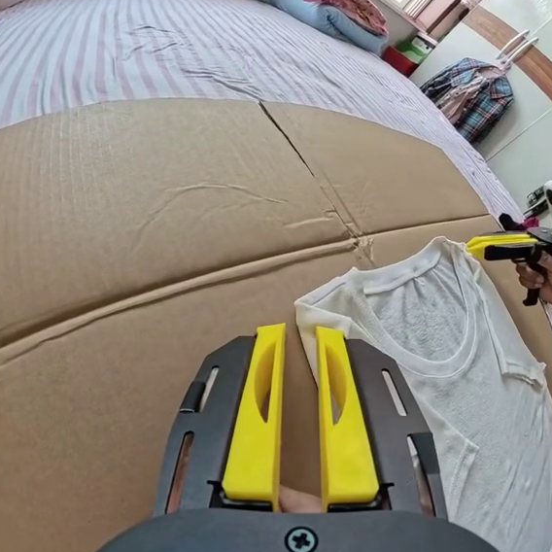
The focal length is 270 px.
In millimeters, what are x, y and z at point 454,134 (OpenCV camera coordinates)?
(959, -837, 1250)

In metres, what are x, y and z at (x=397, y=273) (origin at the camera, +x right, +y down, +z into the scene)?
(0.161, -0.007, 0.344)

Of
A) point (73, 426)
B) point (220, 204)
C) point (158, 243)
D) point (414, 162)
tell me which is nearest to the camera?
point (73, 426)

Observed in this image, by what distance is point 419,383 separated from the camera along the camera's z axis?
26.6 centimetres

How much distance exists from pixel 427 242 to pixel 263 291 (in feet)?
1.096

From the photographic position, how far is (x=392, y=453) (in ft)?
0.199

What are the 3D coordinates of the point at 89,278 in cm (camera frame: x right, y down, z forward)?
(-15.2, -0.4, 19.8)

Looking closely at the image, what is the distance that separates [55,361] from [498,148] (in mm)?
2838

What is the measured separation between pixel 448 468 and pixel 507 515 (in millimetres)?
224

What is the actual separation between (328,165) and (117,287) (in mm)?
347

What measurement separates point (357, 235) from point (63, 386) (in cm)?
35.3

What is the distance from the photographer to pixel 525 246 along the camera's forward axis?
0.380 metres

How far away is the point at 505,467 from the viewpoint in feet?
0.847

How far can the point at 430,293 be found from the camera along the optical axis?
1.176 feet

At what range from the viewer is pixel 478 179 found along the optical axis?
3.426 feet

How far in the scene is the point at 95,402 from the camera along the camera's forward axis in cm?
15.6

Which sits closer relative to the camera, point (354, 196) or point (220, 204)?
point (220, 204)

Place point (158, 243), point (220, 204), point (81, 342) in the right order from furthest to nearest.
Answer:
point (220, 204)
point (158, 243)
point (81, 342)

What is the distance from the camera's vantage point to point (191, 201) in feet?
0.900

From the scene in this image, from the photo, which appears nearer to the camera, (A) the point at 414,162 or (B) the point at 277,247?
(B) the point at 277,247

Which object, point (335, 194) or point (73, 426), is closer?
point (73, 426)

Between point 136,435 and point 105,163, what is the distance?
0.268m

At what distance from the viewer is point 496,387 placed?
0.329m
